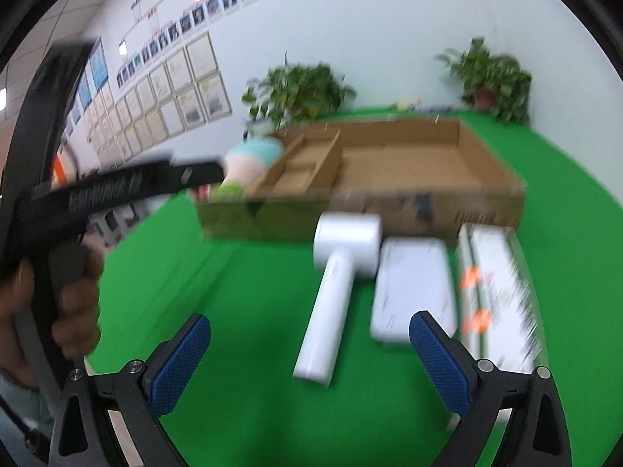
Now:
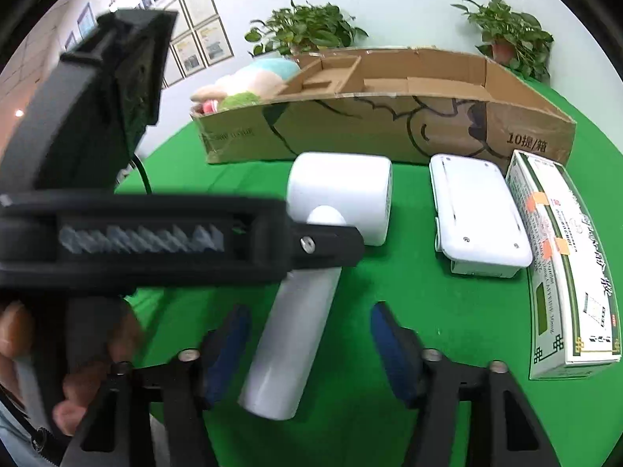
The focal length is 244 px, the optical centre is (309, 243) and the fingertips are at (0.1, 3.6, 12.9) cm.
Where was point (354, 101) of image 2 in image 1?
[315, 203]
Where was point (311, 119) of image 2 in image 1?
[283, 215]
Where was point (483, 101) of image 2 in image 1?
[427, 193]
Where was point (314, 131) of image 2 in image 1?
[286, 224]
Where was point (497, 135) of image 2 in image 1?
[443, 217]
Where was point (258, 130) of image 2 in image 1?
[242, 219]
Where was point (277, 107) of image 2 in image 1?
[255, 204]
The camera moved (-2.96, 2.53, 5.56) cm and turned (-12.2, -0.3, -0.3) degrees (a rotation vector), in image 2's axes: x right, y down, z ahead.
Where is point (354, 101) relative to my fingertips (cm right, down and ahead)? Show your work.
In image 1: (315, 203)
Lens distortion: too large to triangulate
Estimated depth ~ 17.7 cm
Right of the camera ~ 3.8 cm
Down from the camera ~ -11.9 cm
Offset = (right, down, depth) - fingertips = (3.8, -11.9, 17.7) - (0.1, 3.6, 12.9) = (3.7, -15.5, 4.8) cm
If I closed now, would that point be between the fingertips? no
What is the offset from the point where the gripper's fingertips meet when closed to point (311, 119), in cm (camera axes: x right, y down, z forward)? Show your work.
In image 1: (283, 215)
Lens distortion: too large to triangulate
Estimated depth ~ 20.5 cm
Right of the camera ~ 0.2 cm
Down from the camera ~ -11.5 cm
Offset = (right, down, depth) - fingertips = (0.2, -11.5, 20.5) - (0.1, 3.6, 12.9) = (0.1, -15.1, 7.6) cm
If I closed now, would that point be between the fingertips? no
